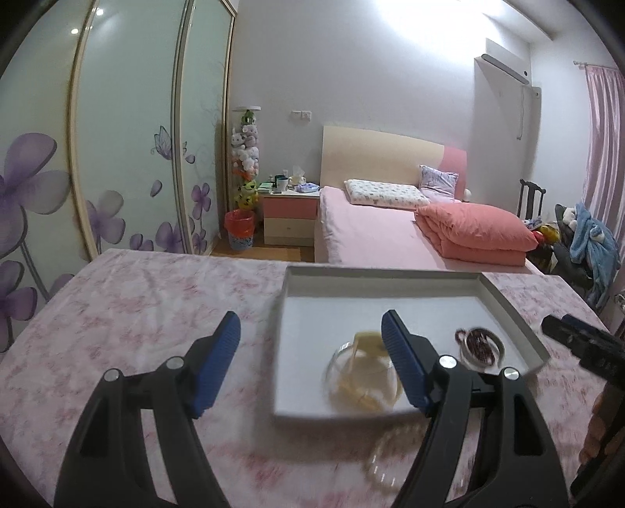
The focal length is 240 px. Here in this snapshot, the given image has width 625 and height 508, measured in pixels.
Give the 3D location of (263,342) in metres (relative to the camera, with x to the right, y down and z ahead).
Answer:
(-0.053, 0.094, 0.244)

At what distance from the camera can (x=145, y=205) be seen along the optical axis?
0.978 m

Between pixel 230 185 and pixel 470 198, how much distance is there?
2.363 metres

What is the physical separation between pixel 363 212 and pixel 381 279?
1319 mm

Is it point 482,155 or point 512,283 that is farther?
point 482,155

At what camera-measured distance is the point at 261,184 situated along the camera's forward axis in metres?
2.110

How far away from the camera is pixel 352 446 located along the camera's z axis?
145 millimetres

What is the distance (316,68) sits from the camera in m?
1.640

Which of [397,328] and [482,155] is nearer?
[397,328]

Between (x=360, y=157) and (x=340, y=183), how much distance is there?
299mm

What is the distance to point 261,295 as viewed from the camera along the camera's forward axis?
1.032 ft

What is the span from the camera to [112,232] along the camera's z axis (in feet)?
2.432

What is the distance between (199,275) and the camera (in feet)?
1.119

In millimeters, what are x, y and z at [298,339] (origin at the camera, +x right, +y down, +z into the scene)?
(-15, 92, 250)

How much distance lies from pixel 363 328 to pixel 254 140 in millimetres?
1902

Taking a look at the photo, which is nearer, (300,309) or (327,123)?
(300,309)

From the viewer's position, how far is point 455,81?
5.247 feet

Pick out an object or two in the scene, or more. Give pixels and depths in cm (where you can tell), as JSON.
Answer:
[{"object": "floral-fronted wardrobe", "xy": [117, 156], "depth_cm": 70.1}, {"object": "clear beaded bracelet", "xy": [385, 457]}, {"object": "pink bed", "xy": [375, 235], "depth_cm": 128.3}]
